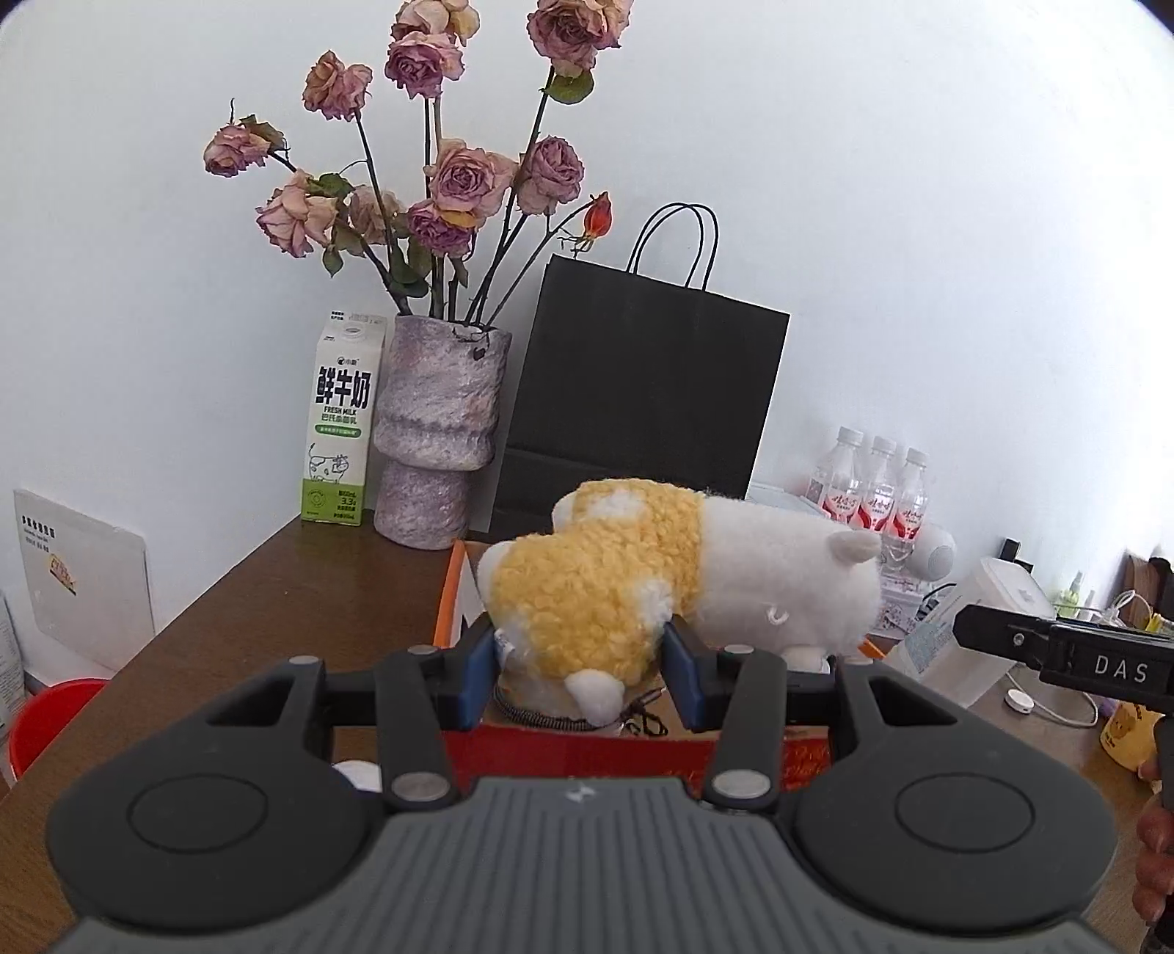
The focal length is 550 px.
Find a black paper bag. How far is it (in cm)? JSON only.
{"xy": [642, 376], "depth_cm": 53.8}
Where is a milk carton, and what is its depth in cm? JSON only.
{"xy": [348, 346], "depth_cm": 52.6}
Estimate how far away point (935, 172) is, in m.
0.571
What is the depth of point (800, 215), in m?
0.593
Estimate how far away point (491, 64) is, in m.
0.528
